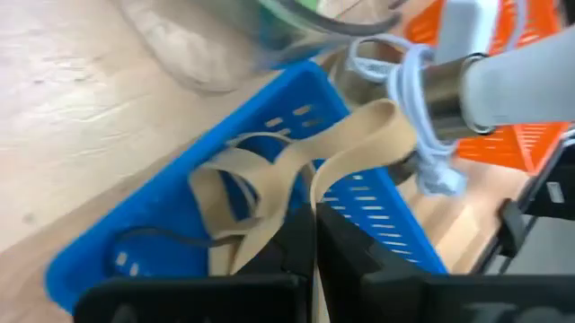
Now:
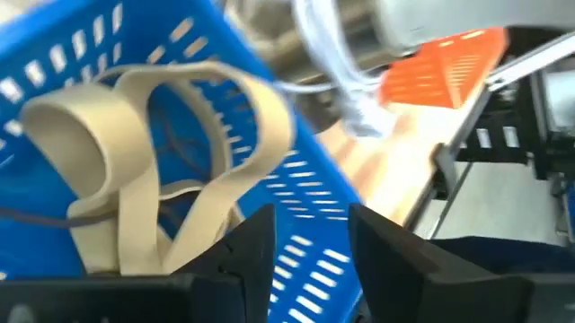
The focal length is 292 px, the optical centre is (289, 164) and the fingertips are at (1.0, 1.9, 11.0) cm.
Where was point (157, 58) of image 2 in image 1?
[273, 125]
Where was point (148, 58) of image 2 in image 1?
[268, 125]
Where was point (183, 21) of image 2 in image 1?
[306, 105]
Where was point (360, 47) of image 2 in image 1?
[442, 121]
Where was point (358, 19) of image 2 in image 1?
[443, 100]
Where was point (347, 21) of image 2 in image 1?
[432, 100]
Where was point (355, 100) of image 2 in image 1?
[432, 164]
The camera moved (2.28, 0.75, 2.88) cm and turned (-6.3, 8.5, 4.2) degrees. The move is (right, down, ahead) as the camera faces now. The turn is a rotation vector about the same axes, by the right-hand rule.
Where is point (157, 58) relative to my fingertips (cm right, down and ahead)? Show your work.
Match in image 1: (273, 125)
Lens distortion: small
Corrected for the turn = (273, 125) rotated by (6.3, -8.5, -4.2) degrees = (224, 93)
Disparity in x = 224 - 157 = 67 px
Pixels from centre = 224 - 289 = -65 px
Depth = (focal length * move right - pixels from centre * move ahead) / disparity = (292 * 2.28 - (-65) * 2.88) / 67 = (665.76 - (-187.2)) / 67 = 852.96 / 67 = 12.7 cm
Right of the camera = (x - centre x) * depth / focal length = (157 - 289) * 12.7 / 292 = -5.7 cm
Down from the camera = (y - centre y) * depth / focal length = (58 - 164) * 12.7 / 292 = -4.6 cm
Offset = (right, down, depth) - fingertips = (-5.7, -4.6, 12.7) - (1.0, 1.9, 11.0) = (-6.7, -6.5, 1.7) cm
Between the fingers? no
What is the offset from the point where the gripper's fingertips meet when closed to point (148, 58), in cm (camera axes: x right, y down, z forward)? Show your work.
Match in image 1: (268, 125)
Lens distortion: small
Corrected for the turn = (268, 125) rotated by (6.3, -8.5, -4.2) degrees = (219, 94)
Disparity in x = 219 - 148 = 71 px
Pixels from centre = 219 - 289 = -70 px
Depth = (focal length * move right - pixels from centre * move ahead) / disparity = (292 * 2.28 - (-70) * 2.88) / 71 = (665.76 - (-201.6)) / 71 = 867.36 / 71 = 12.2 cm
Right of the camera = (x - centre x) * depth / focal length = (148 - 289) * 12.2 / 292 = -5.9 cm
Down from the camera = (y - centre y) * depth / focal length = (58 - 164) * 12.2 / 292 = -4.4 cm
Offset = (right, down, depth) - fingertips = (-5.9, -4.4, 12.2) - (1.0, 1.9, 11.0) = (-6.9, -6.3, 1.2) cm
Between the fingers? no
